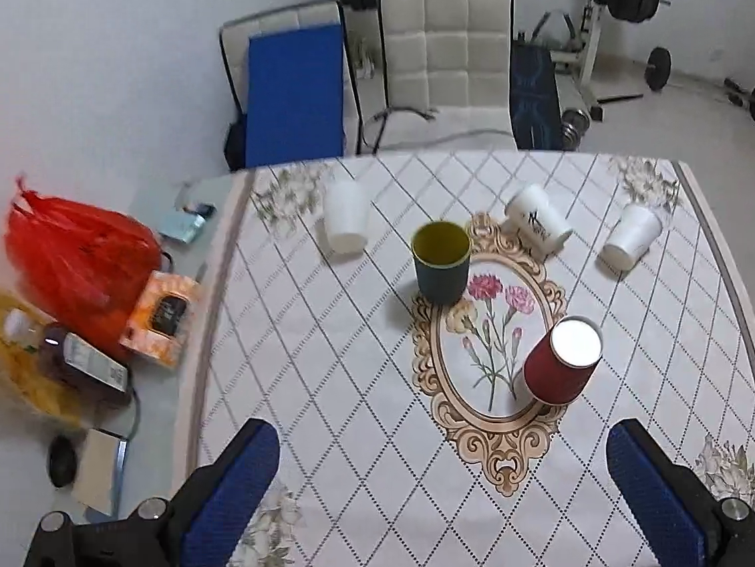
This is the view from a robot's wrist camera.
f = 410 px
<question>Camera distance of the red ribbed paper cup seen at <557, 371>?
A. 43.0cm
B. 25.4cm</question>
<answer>A</answer>
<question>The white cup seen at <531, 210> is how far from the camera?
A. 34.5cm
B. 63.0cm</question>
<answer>B</answer>
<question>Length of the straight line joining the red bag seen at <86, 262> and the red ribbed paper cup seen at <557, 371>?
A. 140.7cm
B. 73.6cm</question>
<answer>B</answer>
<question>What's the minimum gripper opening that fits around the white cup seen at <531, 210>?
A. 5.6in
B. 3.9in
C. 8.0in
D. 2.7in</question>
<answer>D</answer>
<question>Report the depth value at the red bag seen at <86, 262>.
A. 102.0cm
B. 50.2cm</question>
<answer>B</answer>
